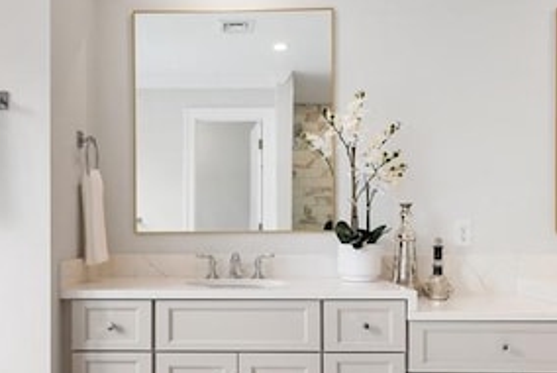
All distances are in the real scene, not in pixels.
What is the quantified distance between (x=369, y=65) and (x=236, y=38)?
609 millimetres

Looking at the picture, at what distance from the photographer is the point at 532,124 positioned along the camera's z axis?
296 centimetres

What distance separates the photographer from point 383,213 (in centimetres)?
289

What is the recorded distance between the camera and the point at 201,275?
278cm

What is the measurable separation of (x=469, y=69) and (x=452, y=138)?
0.32 metres

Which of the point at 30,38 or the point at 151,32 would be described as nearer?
the point at 30,38

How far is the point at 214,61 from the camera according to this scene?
9.35ft

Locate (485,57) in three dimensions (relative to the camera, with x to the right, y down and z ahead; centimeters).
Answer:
(90, -56, 297)

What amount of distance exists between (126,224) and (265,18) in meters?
1.11

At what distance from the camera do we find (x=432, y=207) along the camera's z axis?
9.56ft

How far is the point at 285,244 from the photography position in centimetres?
285

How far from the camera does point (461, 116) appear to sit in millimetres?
2943

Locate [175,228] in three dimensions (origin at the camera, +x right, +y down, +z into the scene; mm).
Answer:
(-468, 192, 2799)

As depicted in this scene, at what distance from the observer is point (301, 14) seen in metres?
2.89

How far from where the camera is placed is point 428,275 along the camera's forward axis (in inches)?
113

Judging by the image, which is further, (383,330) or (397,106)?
(397,106)

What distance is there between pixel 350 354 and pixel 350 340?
1.9 inches

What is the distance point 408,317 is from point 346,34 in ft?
4.27

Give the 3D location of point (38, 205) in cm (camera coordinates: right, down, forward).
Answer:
(-81, 6, 205)

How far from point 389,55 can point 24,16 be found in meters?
1.59
